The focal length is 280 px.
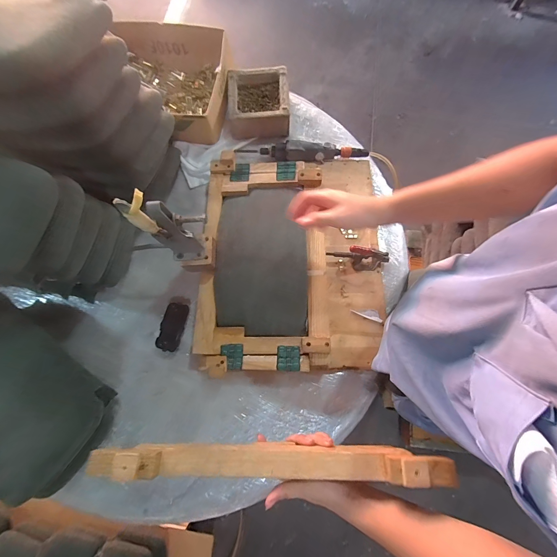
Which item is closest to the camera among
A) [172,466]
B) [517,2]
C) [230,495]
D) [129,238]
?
[172,466]

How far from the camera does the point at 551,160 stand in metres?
0.33

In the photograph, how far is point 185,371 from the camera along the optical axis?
0.64m

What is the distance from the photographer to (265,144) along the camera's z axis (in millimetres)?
790

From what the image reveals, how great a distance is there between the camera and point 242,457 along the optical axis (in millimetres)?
394

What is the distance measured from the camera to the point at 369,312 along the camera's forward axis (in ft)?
2.12

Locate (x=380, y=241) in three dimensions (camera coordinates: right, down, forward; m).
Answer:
(0.256, -0.093, 0.707)

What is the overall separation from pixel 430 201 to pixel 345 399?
44.3 centimetres

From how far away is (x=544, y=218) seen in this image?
24.0 centimetres

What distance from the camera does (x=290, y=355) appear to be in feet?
1.92

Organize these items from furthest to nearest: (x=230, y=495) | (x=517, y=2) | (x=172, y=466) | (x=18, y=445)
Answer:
(x=517, y=2) > (x=230, y=495) > (x=18, y=445) > (x=172, y=466)

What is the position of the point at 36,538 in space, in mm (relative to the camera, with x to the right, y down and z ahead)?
(-869, 934, 1013)

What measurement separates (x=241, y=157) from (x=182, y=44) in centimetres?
39.3

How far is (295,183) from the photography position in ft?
2.26

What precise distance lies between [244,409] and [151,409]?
201mm

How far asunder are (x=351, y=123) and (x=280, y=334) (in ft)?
5.39

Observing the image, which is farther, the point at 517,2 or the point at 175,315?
the point at 517,2

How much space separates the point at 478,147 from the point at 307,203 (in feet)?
5.77

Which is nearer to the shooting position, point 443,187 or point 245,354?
point 443,187

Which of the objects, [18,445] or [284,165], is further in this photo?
[284,165]

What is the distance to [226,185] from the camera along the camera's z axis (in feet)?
2.29

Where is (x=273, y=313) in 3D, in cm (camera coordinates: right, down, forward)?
(-1.0, 7.5, 61.0)

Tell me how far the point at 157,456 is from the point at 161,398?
0.833 ft
